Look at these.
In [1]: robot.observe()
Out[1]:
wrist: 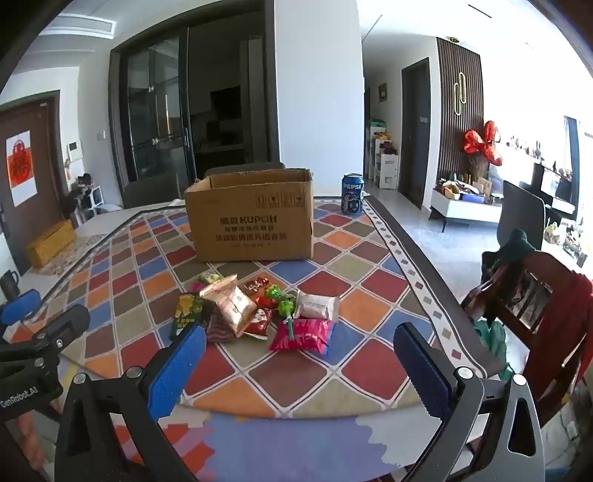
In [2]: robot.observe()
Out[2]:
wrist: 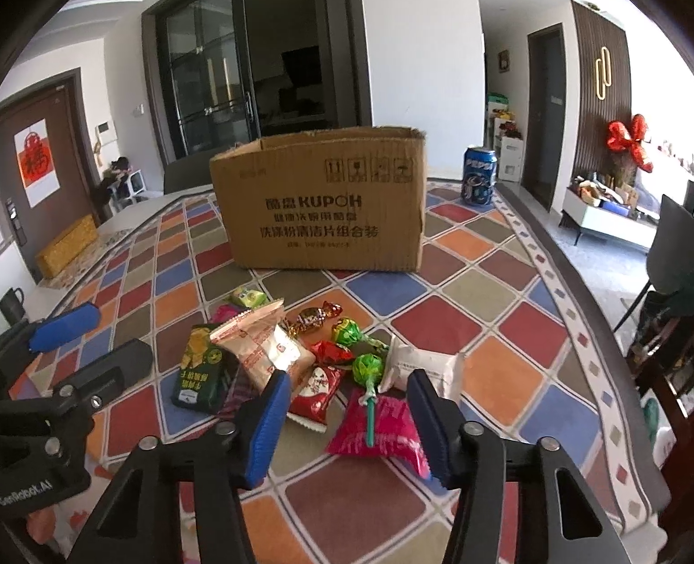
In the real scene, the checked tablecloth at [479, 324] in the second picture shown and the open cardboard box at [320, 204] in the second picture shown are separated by 19.5 centimeters, point to point.
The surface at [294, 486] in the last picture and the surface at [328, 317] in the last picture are 15.9 centimeters apart.
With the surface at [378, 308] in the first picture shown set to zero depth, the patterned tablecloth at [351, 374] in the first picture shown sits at -9.4 centimeters.
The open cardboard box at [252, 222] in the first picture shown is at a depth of 39.0 centimeters.
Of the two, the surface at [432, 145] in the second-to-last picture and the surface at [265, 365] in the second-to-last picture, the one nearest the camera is the surface at [265, 365] in the second-to-last picture.
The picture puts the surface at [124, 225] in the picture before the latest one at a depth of 68.7 centimeters.
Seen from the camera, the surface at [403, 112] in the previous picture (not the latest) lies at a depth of 272.1 centimeters.
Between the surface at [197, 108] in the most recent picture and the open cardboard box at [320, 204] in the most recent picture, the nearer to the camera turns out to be the open cardboard box at [320, 204] in the most recent picture.
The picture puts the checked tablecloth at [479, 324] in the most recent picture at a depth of 24.0 centimeters.
